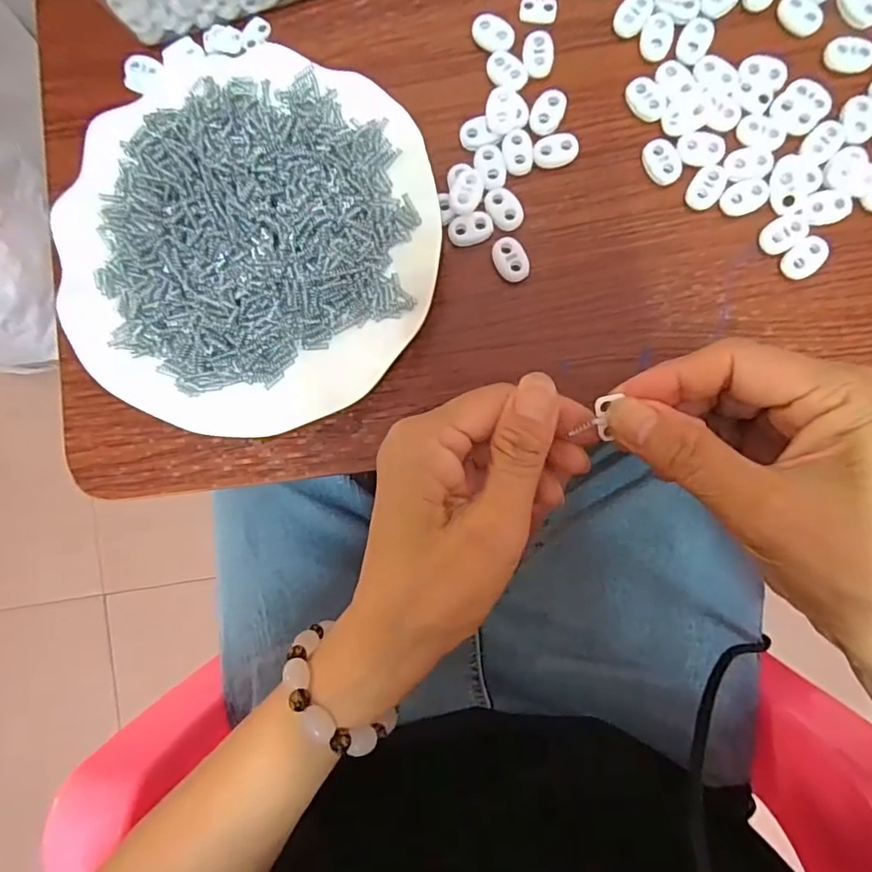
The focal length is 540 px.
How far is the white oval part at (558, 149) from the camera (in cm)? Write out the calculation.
Opposite edges: (533, 151), (579, 151)
True size ≈ 2.3 cm
Size in pixels = 579 - 533 = 46 px
Distance = focal length * true size / size in pixels = 540 * 2.3 / 46 = 27.0 cm
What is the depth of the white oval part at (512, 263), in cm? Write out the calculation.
Opposite edges: (510, 236), (510, 283)
True size ≈ 2.3 cm
Size in pixels = 283 - 236 = 47 px
Distance = focal length * true size / size in pixels = 540 * 2.3 / 47 = 26.4 cm
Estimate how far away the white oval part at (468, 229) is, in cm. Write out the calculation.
Opposite edges: (447, 236), (493, 223)
True size ≈ 2.4 cm
Size in pixels = sqrt((493 - 447)^2 + (236 - 223)^2) = 48 px
Distance = focal length * true size / size in pixels = 540 * 2.4 / 48 = 27.0 cm
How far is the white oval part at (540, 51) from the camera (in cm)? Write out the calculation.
Opposite edges: (537, 30), (537, 79)
True size ≈ 2.5 cm
Size in pixels = 79 - 30 = 49 px
Distance = focal length * true size / size in pixels = 540 * 2.5 / 49 = 27.6 cm
